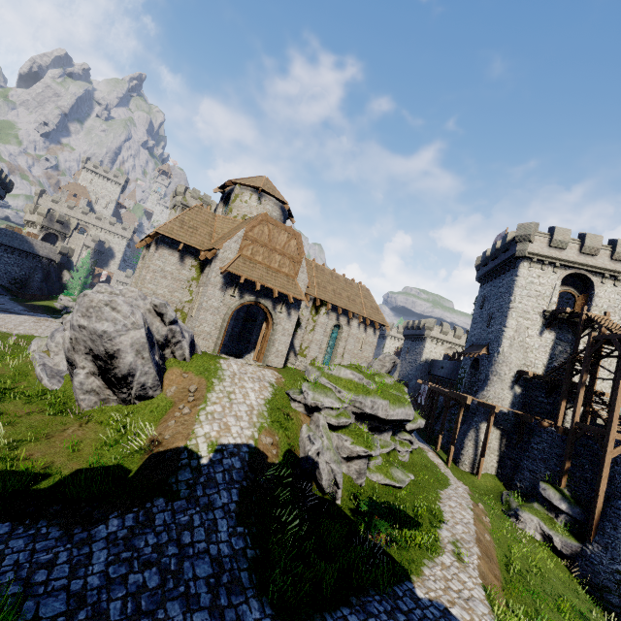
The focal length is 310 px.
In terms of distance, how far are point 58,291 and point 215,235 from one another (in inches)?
2232

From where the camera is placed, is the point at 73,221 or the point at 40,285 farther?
the point at 73,221

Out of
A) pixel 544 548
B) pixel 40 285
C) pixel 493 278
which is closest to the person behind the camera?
pixel 544 548

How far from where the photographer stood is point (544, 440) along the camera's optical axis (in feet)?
74.8

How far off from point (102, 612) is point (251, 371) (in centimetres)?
1189

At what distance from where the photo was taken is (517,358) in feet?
90.6

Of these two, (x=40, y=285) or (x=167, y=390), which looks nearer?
(x=167, y=390)

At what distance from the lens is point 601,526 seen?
667 inches

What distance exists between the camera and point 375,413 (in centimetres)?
1719

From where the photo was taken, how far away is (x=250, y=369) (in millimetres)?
17672

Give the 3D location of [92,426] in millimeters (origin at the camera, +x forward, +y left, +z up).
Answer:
(12586, 8830, -4700)

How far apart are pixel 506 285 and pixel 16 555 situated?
119 feet

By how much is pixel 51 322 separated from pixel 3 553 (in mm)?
37714

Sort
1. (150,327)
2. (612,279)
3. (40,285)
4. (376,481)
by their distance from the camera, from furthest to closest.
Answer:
(40,285), (612,279), (376,481), (150,327)

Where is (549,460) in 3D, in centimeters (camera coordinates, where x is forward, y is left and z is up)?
(2164, -1667, -1045)

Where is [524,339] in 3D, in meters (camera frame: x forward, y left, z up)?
(28.00, -19.29, -2.58)

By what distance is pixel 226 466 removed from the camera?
10.3 metres

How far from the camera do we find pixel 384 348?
7494cm

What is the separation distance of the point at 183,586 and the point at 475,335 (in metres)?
35.9

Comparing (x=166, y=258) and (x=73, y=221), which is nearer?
(x=166, y=258)

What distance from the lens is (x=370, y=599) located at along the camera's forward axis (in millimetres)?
8539

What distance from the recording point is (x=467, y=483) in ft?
78.2

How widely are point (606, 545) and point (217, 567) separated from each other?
20771 mm
